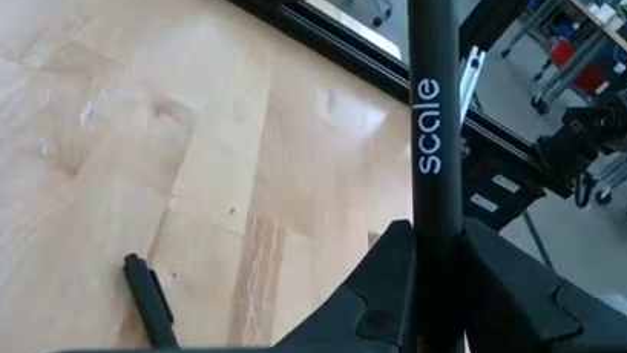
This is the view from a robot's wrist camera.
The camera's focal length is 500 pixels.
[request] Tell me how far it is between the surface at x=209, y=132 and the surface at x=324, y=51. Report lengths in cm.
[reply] 23.0 cm
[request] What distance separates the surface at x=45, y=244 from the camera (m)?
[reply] 0.235 m
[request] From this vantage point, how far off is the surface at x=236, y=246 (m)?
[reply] 0.291 m
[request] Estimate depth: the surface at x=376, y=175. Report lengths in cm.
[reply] 42.7 cm
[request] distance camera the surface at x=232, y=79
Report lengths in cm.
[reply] 40.8 cm
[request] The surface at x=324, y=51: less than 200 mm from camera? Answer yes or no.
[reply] no
